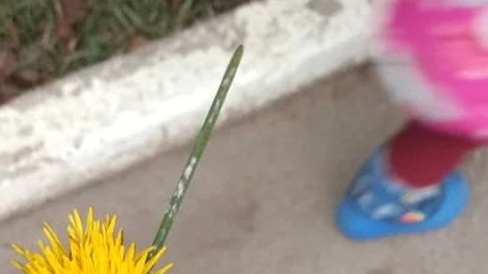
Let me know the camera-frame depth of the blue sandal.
Roughly 1.67 meters from the viewpoint.
